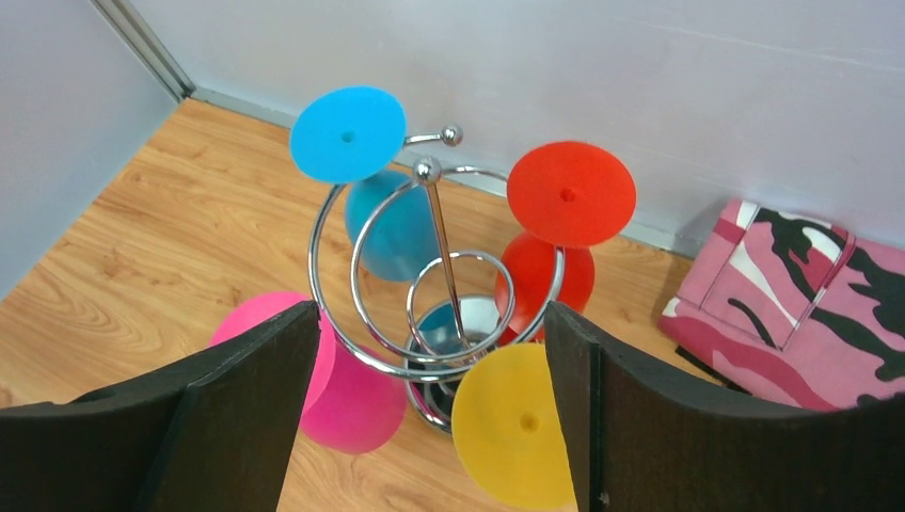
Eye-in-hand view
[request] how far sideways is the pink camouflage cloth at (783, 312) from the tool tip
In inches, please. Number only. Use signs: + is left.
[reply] -11.7
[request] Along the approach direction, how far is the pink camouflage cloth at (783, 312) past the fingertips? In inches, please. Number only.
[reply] 5.3
